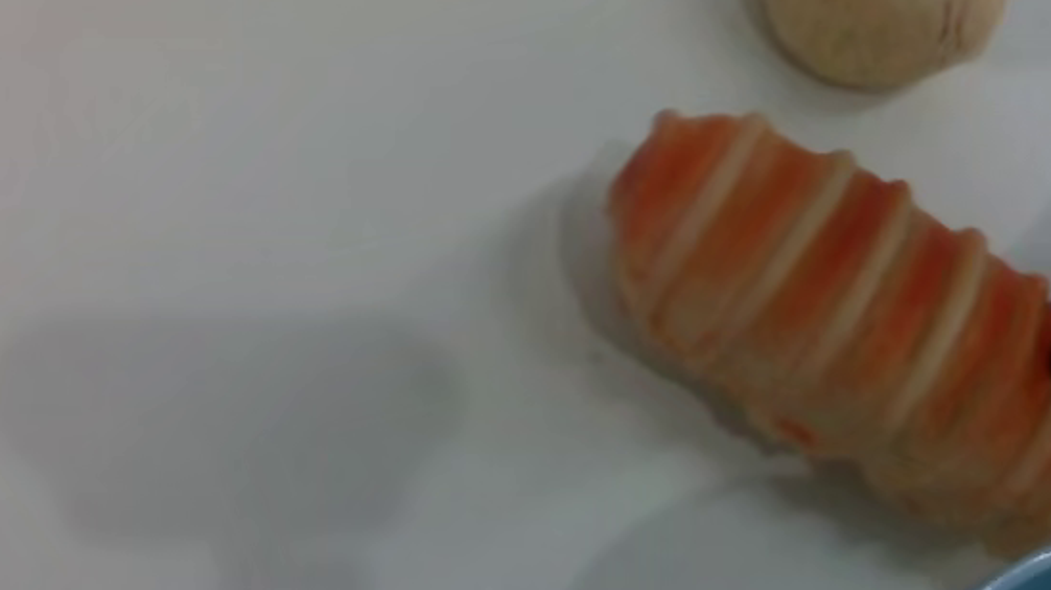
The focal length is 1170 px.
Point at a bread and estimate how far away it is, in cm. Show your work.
Pixel: (835, 330)
Edge pixels: (792, 453), (914, 203)
Size in the image = √((914 − 792)² + (453 − 203)²) = 278 px
True size ≈ 6.0 cm
Depth = focal length × true size / size in the image = 1170 × 6.0 / 278 = 25.3 cm
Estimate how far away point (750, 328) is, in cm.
24.5
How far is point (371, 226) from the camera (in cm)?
29.4
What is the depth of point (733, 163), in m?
0.245
